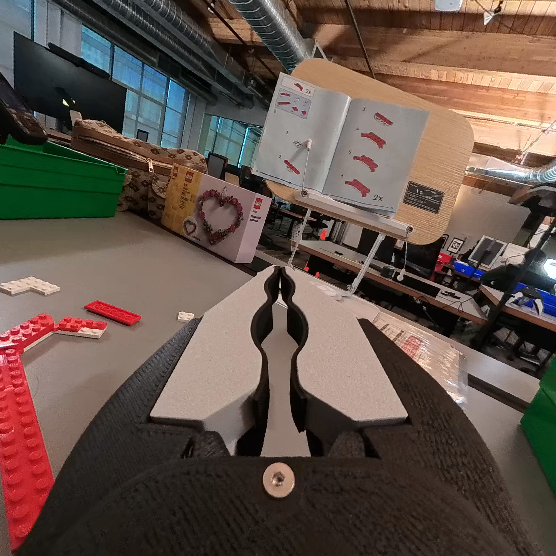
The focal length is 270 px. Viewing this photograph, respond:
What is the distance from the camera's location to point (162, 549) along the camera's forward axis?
0.04m

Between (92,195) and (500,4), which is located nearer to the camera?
(92,195)

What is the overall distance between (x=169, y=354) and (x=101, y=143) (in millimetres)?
707

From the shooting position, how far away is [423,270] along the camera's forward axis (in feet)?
10.58

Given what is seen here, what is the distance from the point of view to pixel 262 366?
7.7cm

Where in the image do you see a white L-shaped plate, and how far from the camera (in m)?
(28,285), 0.265 m

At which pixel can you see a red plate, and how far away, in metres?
(111,312), 0.262 metres

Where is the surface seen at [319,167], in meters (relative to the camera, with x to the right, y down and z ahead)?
(0.071, -0.184, 0.465)

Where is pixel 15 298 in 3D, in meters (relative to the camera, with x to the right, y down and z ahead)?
(-0.235, 0.019, 0.247)

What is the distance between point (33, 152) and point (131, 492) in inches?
20.43

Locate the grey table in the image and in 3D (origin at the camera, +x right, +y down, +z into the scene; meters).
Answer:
(133, 255), at (-0.223, -0.034, 0.425)

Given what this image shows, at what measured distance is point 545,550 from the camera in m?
0.17

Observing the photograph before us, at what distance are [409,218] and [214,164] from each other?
12.329 ft

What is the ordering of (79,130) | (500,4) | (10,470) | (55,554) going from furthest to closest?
(500,4) → (79,130) → (10,470) → (55,554)

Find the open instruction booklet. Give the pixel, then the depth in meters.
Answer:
(339, 143), 0.463 meters

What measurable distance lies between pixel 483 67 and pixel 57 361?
5032 mm

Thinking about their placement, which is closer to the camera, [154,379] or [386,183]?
[154,379]

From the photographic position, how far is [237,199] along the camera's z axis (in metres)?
0.53

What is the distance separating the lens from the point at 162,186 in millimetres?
675

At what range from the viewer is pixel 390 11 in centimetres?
362.4

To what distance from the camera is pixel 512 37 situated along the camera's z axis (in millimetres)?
3312
